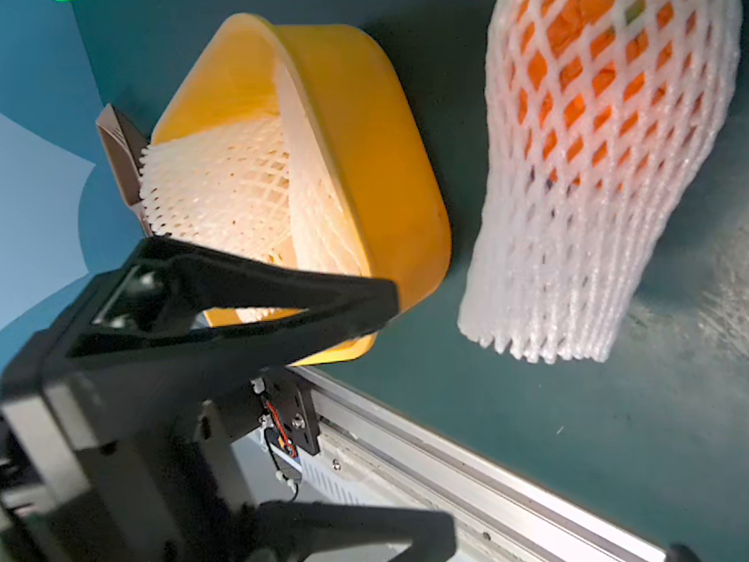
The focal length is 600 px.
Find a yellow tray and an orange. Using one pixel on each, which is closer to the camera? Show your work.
Yellow tray: pixel (385, 149), depth ≈ 28.6 cm
Orange: pixel (598, 9), depth ≈ 15.7 cm
Compare the depths: 15.7 < 28.6
Answer: orange
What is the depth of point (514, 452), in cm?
33.8
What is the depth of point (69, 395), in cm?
13.7
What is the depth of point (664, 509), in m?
0.271
